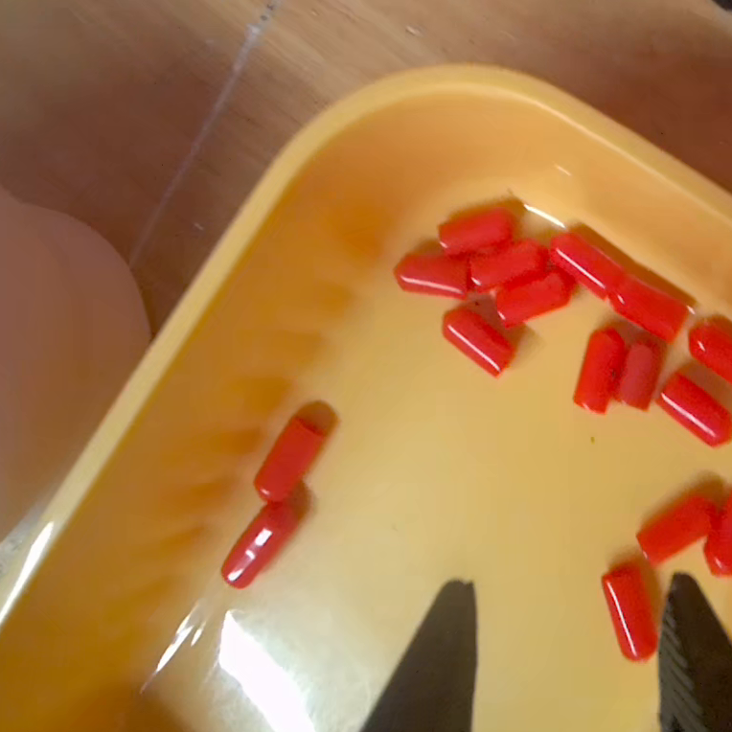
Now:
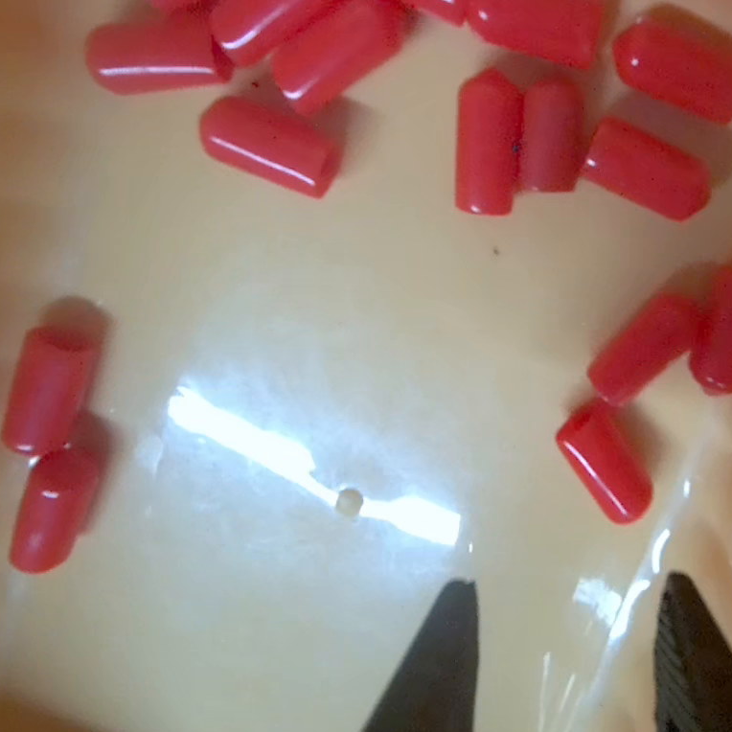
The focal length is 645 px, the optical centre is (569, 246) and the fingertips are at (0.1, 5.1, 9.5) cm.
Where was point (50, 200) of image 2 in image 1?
[338, 340]
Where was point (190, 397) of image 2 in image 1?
[369, 487]
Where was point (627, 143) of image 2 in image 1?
[684, 388]
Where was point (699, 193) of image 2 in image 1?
[726, 430]
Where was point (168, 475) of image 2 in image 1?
[333, 540]
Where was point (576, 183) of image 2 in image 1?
[649, 405]
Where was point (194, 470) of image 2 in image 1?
[353, 541]
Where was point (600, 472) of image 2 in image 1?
[626, 616]
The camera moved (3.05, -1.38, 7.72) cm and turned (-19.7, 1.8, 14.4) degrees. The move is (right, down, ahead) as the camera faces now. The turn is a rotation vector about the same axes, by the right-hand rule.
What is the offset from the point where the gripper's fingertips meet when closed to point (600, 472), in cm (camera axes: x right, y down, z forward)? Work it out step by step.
In image 1: (626, 616)
Lens distortion: small, but non-square pixels can throw off triangulation
Estimated depth ≈ 13.2 cm
Right of the camera ≈ 0.6 cm
Down from the camera ≈ 4.3 cm
Offset = (right, down, depth) - fingertips = (0.6, 4.3, 13.2) - (0.1, 5.1, 9.5) = (0.5, -0.8, 3.7) cm
Between the fingers? no
